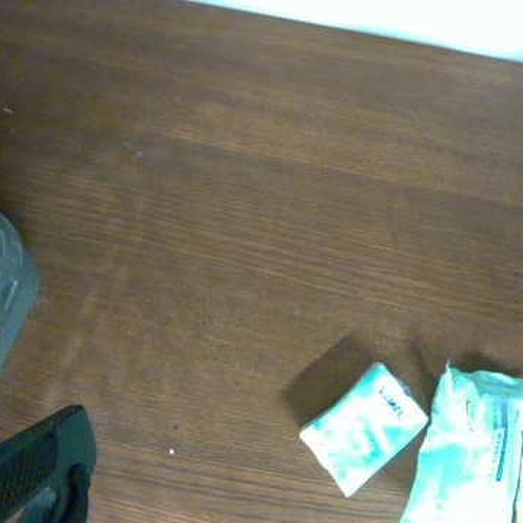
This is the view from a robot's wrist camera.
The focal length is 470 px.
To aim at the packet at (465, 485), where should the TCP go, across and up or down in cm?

Right 8.8 cm; down 18.9 cm

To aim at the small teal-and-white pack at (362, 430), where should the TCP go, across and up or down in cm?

Right 2.2 cm; down 16.9 cm

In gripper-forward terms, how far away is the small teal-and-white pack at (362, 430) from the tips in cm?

16.4 cm

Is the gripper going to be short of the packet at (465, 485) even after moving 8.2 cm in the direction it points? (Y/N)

Y

